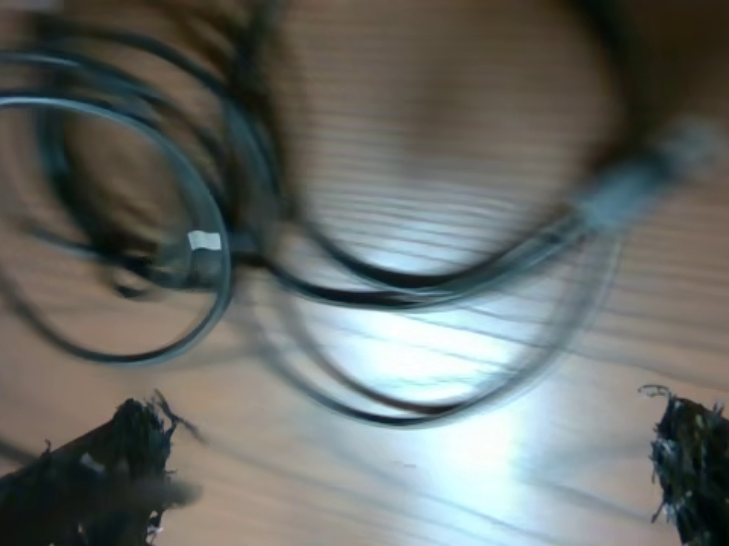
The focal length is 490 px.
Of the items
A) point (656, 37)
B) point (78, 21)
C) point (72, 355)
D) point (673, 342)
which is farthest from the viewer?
point (72, 355)

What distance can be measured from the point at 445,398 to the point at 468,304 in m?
0.043

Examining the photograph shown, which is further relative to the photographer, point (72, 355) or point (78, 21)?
point (72, 355)

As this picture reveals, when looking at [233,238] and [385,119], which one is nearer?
[385,119]

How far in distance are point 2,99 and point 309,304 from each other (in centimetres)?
15.2

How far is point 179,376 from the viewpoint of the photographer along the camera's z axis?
0.234m

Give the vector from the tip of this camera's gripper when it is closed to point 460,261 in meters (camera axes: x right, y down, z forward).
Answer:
(0.029, -0.038, 0.082)

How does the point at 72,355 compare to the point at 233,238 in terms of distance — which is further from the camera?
the point at 72,355

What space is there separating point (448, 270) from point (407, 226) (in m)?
0.022

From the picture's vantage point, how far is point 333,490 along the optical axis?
231 millimetres

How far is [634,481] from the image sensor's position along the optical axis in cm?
18.6

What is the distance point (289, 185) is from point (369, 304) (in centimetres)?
5.4

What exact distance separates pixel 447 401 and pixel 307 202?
9.6cm

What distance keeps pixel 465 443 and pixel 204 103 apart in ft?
0.552

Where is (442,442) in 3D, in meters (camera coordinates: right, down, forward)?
(0.033, 0.071, 0.205)

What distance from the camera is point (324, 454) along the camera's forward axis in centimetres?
22.5

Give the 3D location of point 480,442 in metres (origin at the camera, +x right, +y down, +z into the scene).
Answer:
(0.048, 0.070, 0.200)

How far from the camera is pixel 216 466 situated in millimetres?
247

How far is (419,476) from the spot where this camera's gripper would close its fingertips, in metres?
0.133

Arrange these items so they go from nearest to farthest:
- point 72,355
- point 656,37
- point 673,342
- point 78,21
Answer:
1. point 656,37
2. point 673,342
3. point 78,21
4. point 72,355

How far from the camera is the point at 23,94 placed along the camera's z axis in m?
0.208

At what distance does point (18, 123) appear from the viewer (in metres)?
0.213

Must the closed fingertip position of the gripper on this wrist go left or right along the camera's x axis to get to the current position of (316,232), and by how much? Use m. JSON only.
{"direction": "left", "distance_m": 0.024}

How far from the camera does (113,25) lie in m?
0.186

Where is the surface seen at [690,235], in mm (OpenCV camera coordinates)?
(106, -12, 152)

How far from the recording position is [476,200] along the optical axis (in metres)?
0.168

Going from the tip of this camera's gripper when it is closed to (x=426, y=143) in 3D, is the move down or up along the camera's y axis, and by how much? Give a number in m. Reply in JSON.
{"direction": "up", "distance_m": 0.079}
